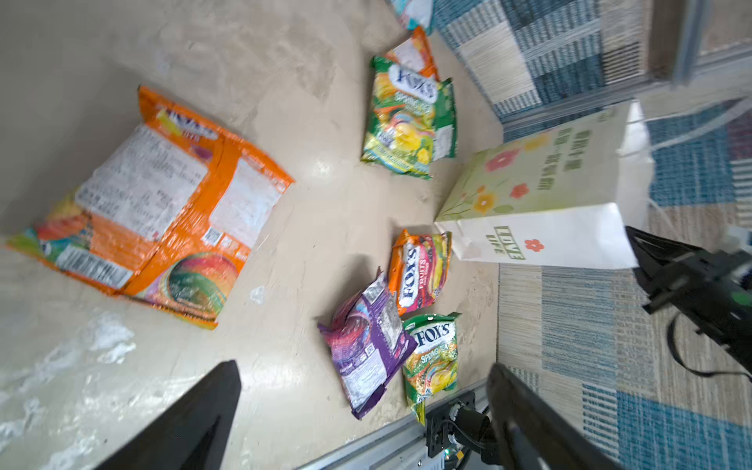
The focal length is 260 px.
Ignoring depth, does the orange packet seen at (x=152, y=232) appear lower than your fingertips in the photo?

no

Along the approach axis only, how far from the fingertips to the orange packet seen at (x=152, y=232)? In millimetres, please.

97 millimetres

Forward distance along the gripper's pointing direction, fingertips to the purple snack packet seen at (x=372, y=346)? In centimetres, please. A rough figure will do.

17 centimetres

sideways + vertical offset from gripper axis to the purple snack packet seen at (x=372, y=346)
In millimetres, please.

right 10 millimetres, down 183 millimetres

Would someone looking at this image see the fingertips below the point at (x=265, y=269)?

yes

